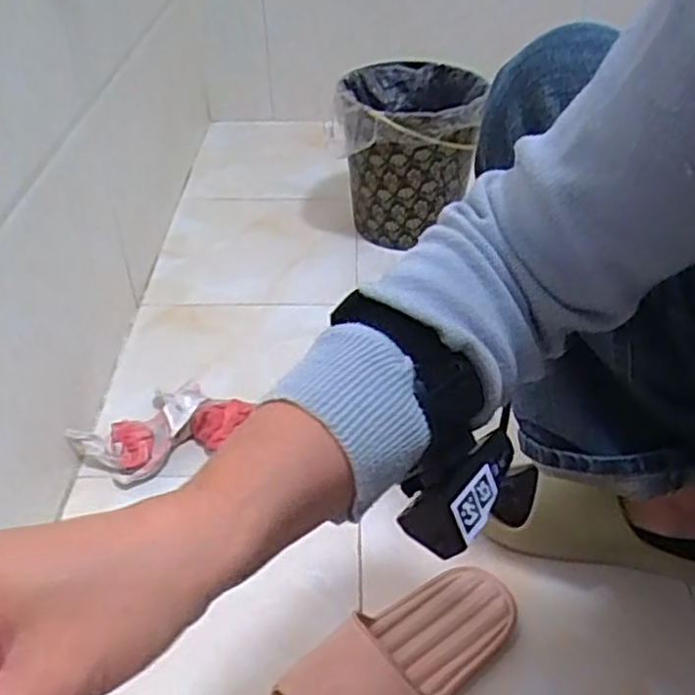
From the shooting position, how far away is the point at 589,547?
2.216 ft

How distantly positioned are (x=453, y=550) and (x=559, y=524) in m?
0.39

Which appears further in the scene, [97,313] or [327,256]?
[327,256]

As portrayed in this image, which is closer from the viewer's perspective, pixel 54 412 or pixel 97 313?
pixel 54 412

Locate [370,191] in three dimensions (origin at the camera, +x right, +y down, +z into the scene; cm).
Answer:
(3.5, -24.0, 108.2)

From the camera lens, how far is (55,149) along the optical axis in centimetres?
75.3

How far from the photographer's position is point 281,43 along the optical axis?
57.42 inches

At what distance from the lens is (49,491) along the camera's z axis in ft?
2.32

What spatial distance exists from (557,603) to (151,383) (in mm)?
527

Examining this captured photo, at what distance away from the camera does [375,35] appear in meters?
1.41

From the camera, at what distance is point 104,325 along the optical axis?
0.90 m

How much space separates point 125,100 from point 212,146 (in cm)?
42.4

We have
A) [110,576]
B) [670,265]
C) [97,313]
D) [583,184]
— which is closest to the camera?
[110,576]

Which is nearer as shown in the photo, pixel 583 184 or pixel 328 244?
pixel 583 184

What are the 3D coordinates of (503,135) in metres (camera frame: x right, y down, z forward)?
(0.103, -0.141, 0.465)

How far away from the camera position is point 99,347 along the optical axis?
875mm

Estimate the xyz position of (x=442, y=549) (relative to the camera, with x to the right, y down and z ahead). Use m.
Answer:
(0.045, 0.095, 0.329)

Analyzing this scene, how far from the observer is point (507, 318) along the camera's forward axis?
33.5 centimetres

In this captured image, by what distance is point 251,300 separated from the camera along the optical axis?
1.03 meters

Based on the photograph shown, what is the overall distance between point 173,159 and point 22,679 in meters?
1.15

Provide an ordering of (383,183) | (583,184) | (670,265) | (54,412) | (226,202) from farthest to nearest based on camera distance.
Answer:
1. (226,202)
2. (383,183)
3. (54,412)
4. (670,265)
5. (583,184)

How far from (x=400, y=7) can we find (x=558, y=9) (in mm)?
313

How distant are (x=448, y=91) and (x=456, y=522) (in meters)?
0.91
